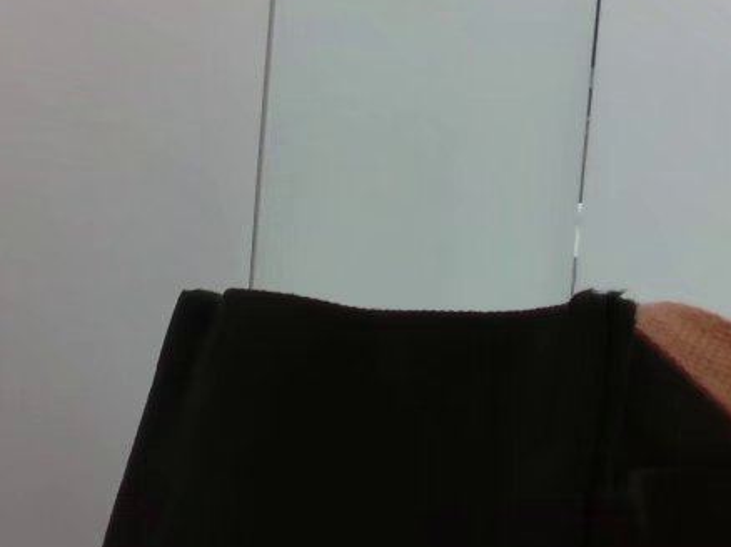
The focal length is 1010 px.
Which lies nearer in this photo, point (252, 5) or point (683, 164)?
point (252, 5)

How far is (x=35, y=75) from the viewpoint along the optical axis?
40.8 cm

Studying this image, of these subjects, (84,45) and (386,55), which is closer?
(84,45)

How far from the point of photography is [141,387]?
466mm

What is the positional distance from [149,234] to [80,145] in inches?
2.19

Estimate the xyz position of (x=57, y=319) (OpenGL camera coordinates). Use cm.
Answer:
(-13.0, -2.0, -42.4)

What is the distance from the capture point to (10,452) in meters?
0.410

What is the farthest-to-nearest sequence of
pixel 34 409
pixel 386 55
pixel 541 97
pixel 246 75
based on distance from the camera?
1. pixel 541 97
2. pixel 386 55
3. pixel 246 75
4. pixel 34 409

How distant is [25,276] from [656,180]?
23.37 inches

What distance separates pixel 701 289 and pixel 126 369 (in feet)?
1.784

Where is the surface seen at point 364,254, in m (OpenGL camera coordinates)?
(0.000, 0.012, -0.612)

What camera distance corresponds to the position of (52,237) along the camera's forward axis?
419 mm

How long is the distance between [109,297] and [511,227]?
0.405 metres

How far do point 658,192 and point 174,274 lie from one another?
0.509 m

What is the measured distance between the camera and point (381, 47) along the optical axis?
2.019 feet

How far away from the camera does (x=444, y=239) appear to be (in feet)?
2.274

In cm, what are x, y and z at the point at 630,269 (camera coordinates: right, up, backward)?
(21.9, 0.4, -86.7)

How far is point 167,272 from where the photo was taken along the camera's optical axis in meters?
0.476

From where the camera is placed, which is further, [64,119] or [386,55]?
[386,55]

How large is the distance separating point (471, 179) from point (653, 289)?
0.226 meters

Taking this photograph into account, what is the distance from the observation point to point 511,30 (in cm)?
75.9

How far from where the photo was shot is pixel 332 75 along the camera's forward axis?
57.6 centimetres

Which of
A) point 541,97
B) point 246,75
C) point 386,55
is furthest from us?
point 541,97
